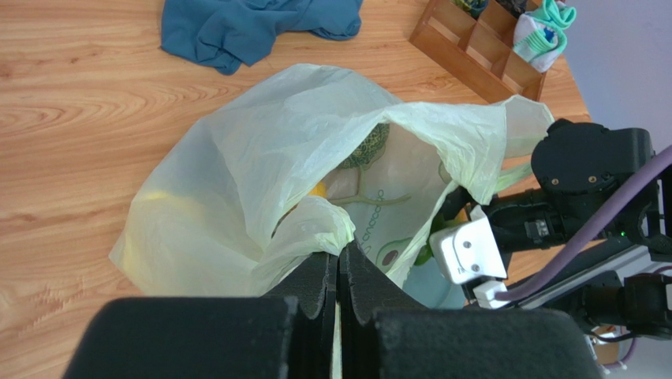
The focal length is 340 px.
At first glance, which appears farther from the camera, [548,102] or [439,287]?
[548,102]

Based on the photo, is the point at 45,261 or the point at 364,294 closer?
the point at 364,294

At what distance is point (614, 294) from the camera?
1.762ft

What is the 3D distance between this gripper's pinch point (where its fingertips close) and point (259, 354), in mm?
119

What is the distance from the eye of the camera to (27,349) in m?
0.320

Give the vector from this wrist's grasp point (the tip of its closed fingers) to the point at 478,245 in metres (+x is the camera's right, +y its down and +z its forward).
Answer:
(0.106, 0.023, 0.111)

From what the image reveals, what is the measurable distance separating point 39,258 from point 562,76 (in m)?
0.953

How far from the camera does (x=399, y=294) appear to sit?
7.7cm

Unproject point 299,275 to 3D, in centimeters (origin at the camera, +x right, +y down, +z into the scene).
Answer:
(-1.1, 2.2, 9.2)

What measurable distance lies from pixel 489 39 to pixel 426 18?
13.9cm

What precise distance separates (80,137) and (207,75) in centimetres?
16.7

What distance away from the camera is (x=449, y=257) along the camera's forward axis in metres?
0.258

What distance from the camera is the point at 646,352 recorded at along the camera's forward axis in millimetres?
617

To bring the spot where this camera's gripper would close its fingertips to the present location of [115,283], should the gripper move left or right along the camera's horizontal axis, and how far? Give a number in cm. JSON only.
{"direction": "left", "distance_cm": 23.9}

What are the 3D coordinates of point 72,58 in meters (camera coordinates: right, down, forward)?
(-0.319, -0.160, 0.400)

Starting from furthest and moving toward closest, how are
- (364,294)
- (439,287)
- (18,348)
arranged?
1. (439,287)
2. (18,348)
3. (364,294)

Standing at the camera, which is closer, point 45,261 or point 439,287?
point 45,261

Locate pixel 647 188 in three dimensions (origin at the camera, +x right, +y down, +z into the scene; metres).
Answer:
(0.203, -0.003, 0.223)

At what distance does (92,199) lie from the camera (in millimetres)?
370

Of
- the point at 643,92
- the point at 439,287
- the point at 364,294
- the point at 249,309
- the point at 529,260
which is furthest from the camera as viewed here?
the point at 643,92

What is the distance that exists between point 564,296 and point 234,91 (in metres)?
0.630

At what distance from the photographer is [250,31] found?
0.448 metres

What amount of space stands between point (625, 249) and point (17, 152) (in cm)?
98.9

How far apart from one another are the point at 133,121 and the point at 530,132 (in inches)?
16.72

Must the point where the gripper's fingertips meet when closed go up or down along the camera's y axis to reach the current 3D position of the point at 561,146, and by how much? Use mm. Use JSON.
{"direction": "up", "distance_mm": 51}

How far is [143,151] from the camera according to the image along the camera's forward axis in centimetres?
40.1

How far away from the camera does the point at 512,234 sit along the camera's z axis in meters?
0.312
